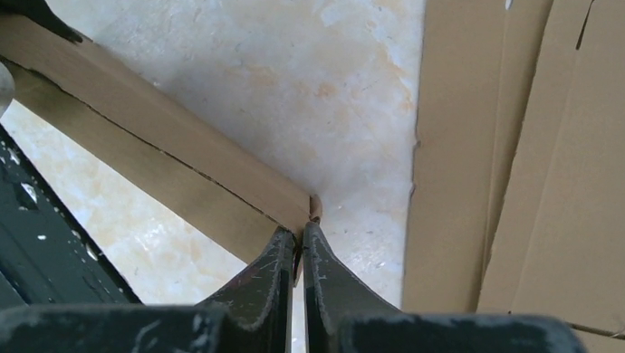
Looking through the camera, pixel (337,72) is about 288 millimetres away.
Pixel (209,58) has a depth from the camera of 289 millimetres.
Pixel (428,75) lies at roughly 285 millimetres from the camera.
